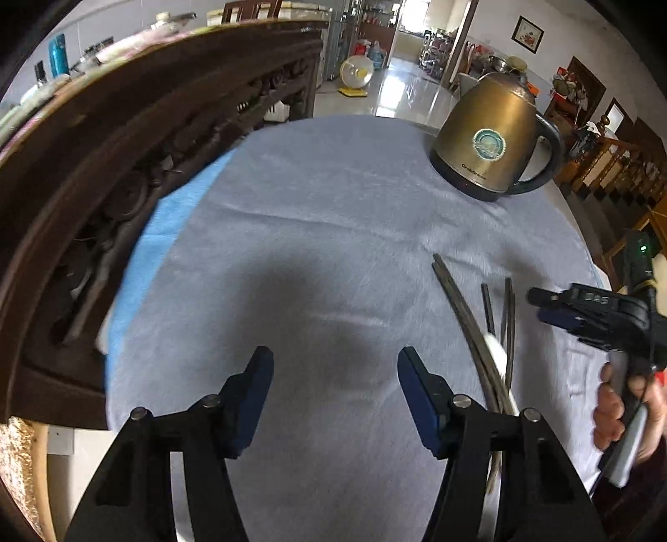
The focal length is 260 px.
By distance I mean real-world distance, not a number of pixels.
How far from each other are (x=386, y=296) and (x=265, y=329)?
0.123m

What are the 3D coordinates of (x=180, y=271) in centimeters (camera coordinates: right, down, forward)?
(-15.8, -1.6, 23.2)

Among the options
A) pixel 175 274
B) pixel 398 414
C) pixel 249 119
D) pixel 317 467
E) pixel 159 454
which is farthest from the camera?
pixel 249 119

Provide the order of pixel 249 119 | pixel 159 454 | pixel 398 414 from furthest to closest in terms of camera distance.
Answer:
pixel 249 119
pixel 398 414
pixel 159 454

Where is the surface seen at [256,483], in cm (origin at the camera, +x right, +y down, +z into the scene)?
(-6.2, 16.1, 15.8)

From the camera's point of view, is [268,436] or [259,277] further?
[259,277]

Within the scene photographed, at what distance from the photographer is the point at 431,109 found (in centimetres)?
205.7

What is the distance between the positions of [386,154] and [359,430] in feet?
1.323

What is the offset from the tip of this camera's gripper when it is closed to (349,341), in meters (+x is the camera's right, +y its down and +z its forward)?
(0.015, 0.015, 0.097)

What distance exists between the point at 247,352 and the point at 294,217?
163 millimetres

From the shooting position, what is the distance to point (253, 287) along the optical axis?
0.787 feet

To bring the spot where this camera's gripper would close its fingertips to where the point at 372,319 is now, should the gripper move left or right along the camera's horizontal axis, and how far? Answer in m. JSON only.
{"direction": "right", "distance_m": 0.039}

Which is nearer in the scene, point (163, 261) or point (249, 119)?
point (163, 261)

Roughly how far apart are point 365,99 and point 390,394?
98.29 inches

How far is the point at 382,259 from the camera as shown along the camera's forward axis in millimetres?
277

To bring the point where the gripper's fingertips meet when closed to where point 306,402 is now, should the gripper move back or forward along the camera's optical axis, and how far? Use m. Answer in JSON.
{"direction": "forward", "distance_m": 0.067}

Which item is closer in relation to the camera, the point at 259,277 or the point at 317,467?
the point at 317,467

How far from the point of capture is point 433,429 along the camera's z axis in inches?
2.60

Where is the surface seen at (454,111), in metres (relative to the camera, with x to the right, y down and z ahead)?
(0.211, -0.303, 0.329)

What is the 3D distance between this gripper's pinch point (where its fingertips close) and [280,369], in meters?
0.096

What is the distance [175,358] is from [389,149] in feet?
1.453

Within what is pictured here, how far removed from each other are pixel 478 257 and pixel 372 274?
0.522 feet

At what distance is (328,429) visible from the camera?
0.620ft

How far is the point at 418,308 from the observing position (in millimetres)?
254

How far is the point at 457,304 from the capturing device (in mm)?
262

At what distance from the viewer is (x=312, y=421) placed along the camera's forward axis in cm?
19.0

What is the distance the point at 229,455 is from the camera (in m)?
0.063
